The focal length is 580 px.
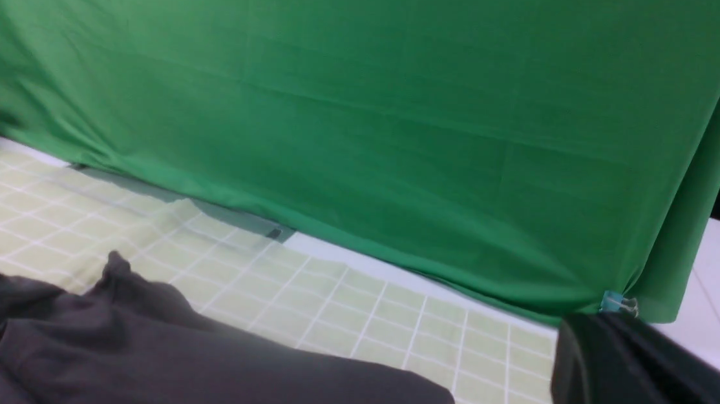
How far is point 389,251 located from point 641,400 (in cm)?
65.2

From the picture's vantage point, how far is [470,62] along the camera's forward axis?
0.65 metres

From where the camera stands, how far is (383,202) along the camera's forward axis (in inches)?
28.61

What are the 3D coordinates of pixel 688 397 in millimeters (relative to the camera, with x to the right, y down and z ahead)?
(47, 28, 83)

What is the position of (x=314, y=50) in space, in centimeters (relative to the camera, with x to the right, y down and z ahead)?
(-5.4, -18.1, 70.4)

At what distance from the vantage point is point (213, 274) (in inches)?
24.48

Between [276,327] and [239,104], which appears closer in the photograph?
[276,327]

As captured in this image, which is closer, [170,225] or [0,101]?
[170,225]

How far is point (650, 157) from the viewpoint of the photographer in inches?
24.46

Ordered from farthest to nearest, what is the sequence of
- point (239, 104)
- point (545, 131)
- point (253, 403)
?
1. point (239, 104)
2. point (545, 131)
3. point (253, 403)

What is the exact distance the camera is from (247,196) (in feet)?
2.54

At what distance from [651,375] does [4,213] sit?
0.69m

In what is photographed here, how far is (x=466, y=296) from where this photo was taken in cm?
70.1

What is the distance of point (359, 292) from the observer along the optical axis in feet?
2.15

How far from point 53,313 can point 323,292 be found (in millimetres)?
265

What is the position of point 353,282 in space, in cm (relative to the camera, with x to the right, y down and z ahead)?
(-0.8, 9.2, 67.3)

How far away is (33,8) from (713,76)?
2.752ft

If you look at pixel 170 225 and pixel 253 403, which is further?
pixel 170 225

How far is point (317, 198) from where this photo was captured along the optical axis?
754 millimetres

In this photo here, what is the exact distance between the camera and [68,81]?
32.45 inches

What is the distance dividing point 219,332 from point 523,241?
371mm

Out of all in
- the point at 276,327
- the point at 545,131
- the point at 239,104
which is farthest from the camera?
the point at 239,104

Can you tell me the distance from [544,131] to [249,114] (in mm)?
363
